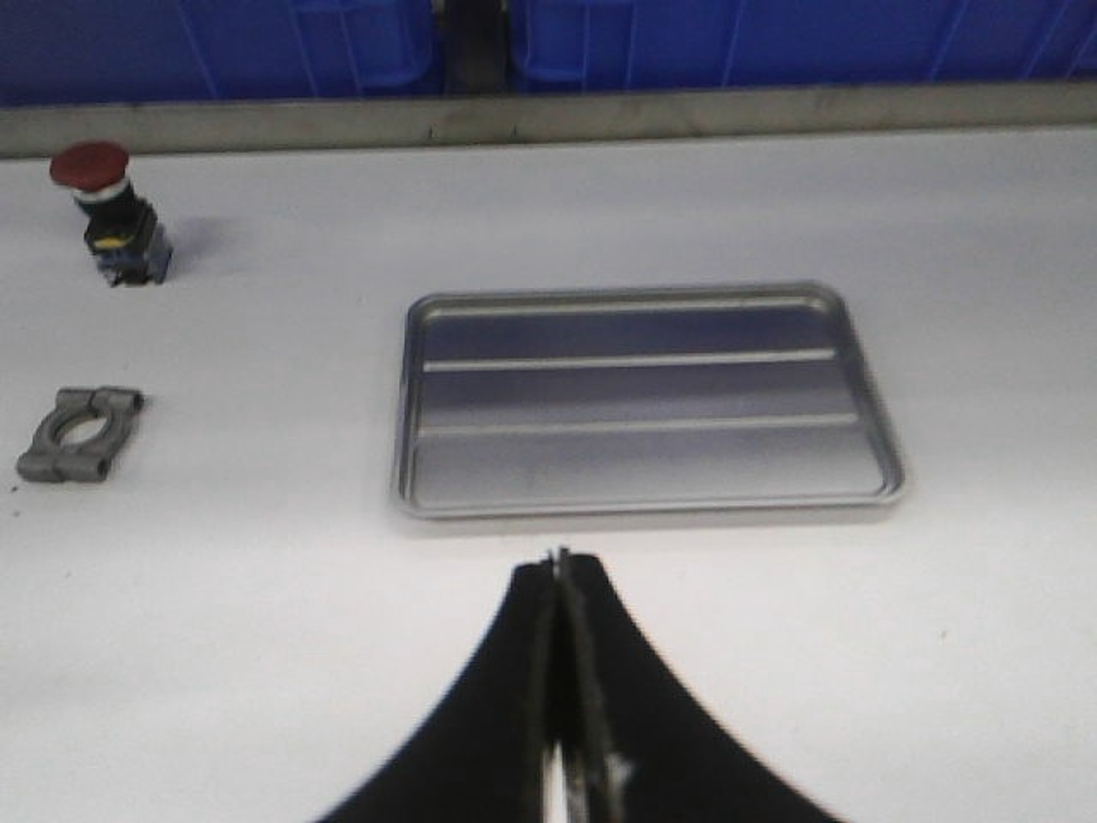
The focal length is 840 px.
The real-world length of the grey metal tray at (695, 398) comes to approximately 236 mm.
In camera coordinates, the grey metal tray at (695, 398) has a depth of 425 mm.
